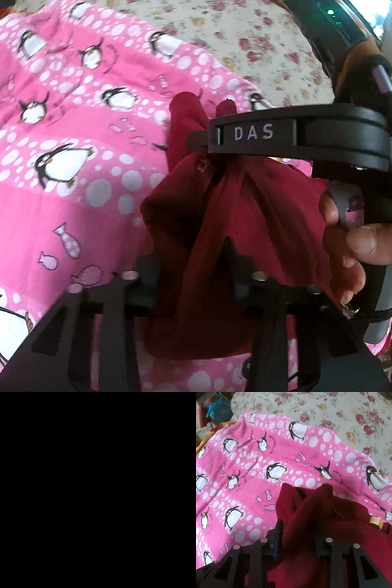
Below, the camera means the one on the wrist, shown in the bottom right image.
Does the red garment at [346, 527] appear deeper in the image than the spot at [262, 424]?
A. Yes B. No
B
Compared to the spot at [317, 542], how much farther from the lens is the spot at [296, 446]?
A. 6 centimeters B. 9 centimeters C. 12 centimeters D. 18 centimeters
C
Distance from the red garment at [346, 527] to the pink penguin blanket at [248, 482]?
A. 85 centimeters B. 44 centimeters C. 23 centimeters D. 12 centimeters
C
